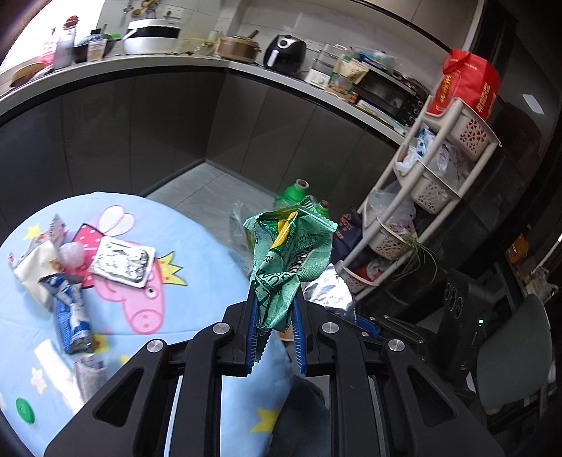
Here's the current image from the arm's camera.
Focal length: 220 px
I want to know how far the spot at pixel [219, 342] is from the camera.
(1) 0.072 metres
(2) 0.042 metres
1
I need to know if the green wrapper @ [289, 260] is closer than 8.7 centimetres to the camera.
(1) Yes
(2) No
2
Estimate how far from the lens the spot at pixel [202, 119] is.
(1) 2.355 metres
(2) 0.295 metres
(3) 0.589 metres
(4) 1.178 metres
4
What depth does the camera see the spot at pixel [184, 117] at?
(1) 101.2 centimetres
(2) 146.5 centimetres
1
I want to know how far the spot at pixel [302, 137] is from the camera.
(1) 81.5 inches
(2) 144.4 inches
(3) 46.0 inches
3
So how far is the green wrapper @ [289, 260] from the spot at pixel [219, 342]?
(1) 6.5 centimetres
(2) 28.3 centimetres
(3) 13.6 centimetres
1
